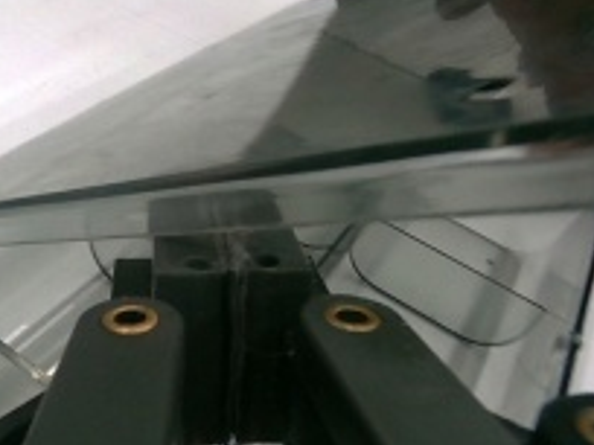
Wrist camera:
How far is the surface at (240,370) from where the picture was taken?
roughly 8.5 cm
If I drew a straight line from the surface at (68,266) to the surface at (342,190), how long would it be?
roughly 12.9 cm
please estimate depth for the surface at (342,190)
roughly 7.4 cm
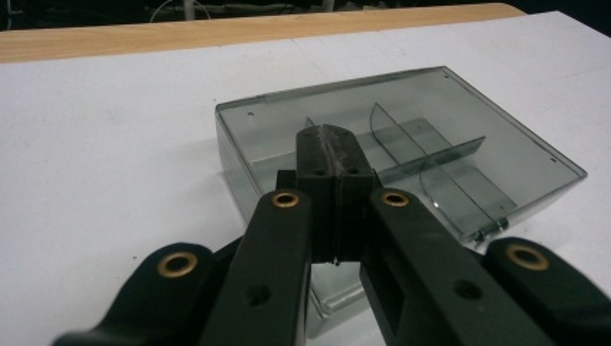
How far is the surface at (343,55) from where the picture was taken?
roughly 33.2 cm
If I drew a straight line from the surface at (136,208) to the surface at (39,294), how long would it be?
roughly 5.6 cm
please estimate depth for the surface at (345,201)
roughly 8.6 cm
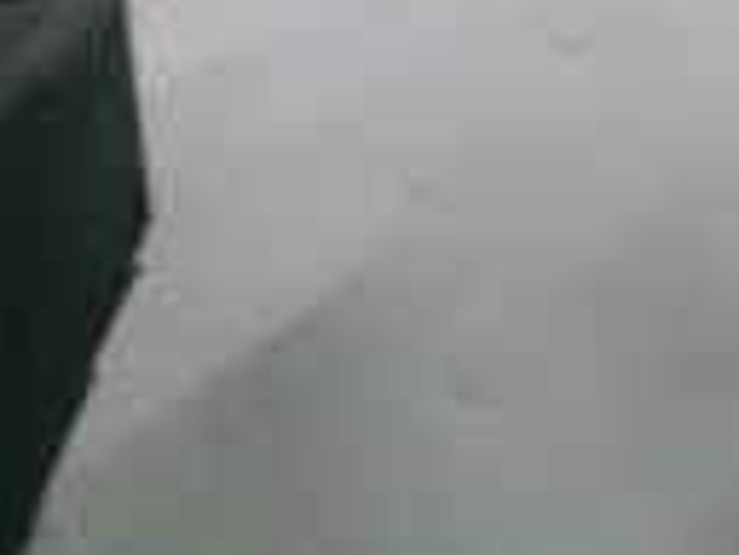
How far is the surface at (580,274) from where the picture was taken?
roughly 11.9 cm
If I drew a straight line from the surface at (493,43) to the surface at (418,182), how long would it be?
roughly 1.9 cm
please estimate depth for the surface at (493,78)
roughly 12.9 cm
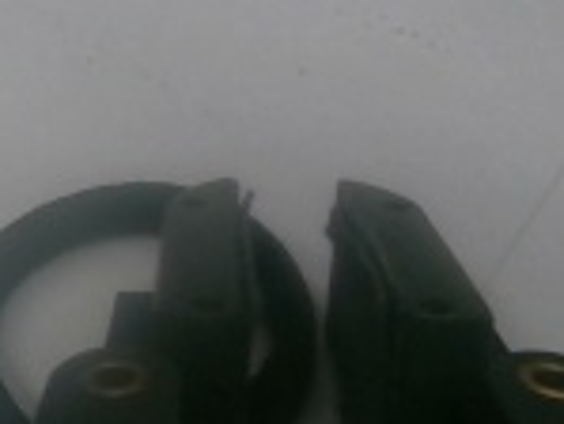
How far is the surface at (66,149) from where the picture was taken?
roughly 12.6 cm
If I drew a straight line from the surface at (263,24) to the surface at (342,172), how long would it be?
roughly 3.2 cm
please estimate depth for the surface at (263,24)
roughly 13.9 cm
